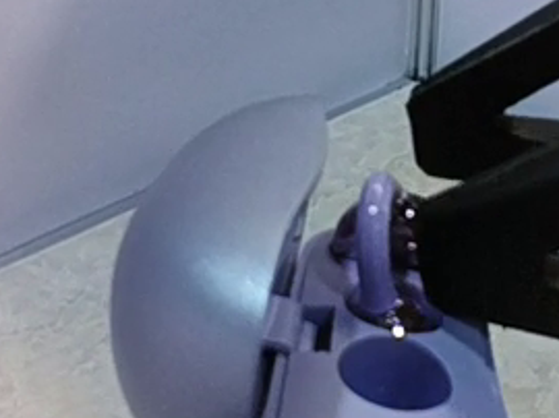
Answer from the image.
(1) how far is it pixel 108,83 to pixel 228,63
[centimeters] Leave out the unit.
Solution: 15.2
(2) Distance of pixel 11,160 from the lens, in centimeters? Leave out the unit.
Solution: 62.4
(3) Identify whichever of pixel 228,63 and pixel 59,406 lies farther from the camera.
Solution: pixel 228,63
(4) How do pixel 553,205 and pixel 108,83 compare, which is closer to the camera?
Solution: pixel 553,205
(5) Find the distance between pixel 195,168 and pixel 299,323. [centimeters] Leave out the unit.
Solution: 2.3
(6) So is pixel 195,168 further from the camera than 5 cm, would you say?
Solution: yes
